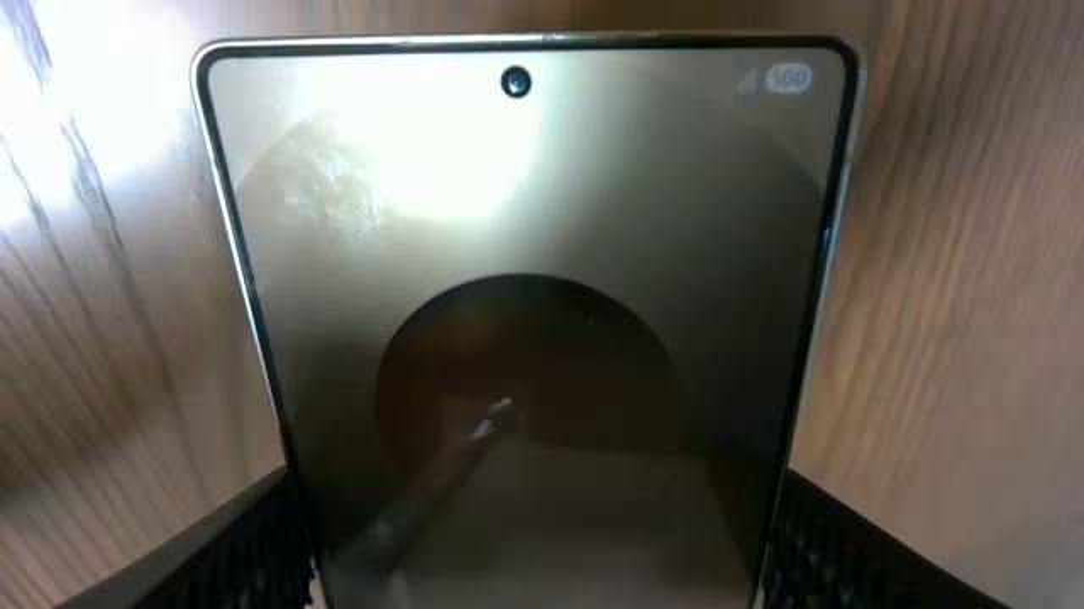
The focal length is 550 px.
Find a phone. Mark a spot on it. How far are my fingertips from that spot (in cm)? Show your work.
Where the fingertips would meet: pixel (541, 500), depth ≈ 9.5 cm
Phone: pixel (532, 208), depth ≈ 7.1 cm
Forward = object depth - fingertip depth = 7.1 - 9.5 = -2.4 cm
Right of the fingertips ≈ -0.1 cm
Down from the fingertips ≈ -4.6 cm
Straight-line distance = sqrt(forward^2 + right^2 + down^2) = sqrt((-2.4)^2 + (-0.1)^2 + (-4.6)^2) = 5.2 cm
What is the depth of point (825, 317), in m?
0.25
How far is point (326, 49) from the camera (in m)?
0.06
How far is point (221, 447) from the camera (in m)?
0.20
